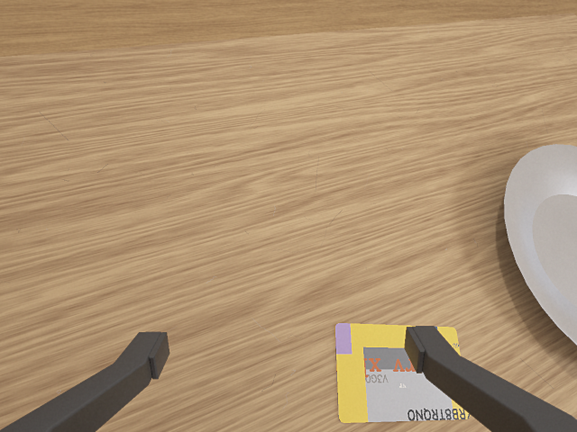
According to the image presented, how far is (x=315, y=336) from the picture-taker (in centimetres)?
21.3

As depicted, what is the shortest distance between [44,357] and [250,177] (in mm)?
152

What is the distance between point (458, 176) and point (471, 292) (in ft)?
0.313

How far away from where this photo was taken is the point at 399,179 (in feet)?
0.898

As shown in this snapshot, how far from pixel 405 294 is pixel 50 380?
0.208 m

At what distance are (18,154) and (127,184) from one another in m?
0.064

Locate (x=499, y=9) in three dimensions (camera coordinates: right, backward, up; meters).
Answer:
(1.193, -1.993, 1.168)

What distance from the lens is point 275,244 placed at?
22.9 centimetres

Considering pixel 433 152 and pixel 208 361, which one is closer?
pixel 208 361

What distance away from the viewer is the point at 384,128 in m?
0.290

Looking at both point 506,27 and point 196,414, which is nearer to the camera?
point 196,414

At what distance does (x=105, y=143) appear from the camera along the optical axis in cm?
22.7

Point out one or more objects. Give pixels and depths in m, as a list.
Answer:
- card [386, 377]: 0.213 m

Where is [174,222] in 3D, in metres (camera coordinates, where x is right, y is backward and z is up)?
(-0.071, -0.219, -0.004)

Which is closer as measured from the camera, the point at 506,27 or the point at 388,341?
the point at 388,341

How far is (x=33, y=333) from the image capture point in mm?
180

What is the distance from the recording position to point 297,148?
26.2 centimetres

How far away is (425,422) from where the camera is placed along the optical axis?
0.210 metres
